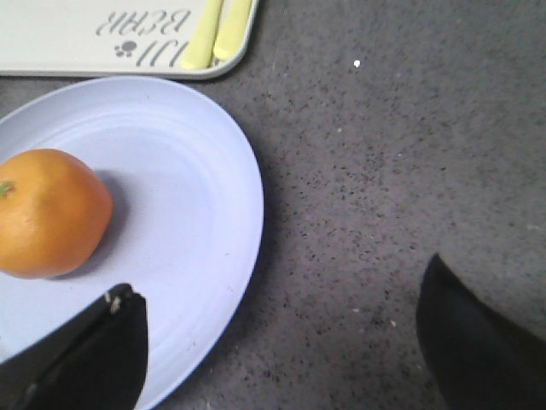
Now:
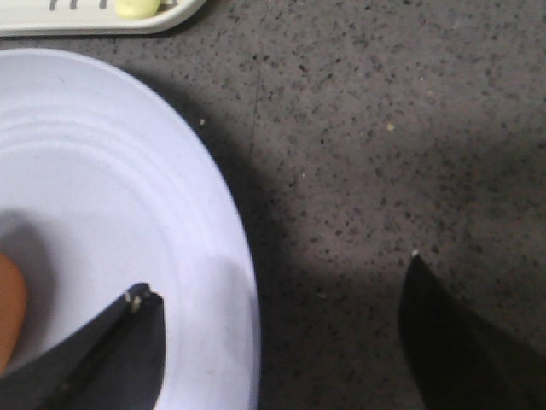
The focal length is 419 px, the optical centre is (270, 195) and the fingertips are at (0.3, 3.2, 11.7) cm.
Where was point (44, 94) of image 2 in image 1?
[133, 105]
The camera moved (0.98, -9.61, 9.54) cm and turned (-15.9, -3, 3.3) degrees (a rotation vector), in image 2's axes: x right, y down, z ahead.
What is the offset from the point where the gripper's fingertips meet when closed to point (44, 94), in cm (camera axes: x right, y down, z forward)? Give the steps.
Same point in image 1: (133, 105)
Lens distortion: small
Without the rotation = (133, 105) rotated by (15.9, 3, -3.3) degrees = (135, -17)
Disparity in y = -17 - 94 = -111 px
Pixels from centre = -17 - 195 = -212 px
Depth = (focal length × move down - pixels from centre × move ahead) / disparity = (419 × (-9.61) - (-212) × 9.54) / (-111) = (-4026.59 - (-2022.48)) / (-111) = -2004.11 / (-111) = 18.1 cm
Right of the camera ≈ -9.6 cm
Down from the camera ≈ -4.3 cm
Offset = (right, down, depth) - fingertips = (-9.6, -4.3, 18.1) - (0.3, 3.2, 11.7) = (-9.9, -7.5, 6.4) cm
Between the fingers? no
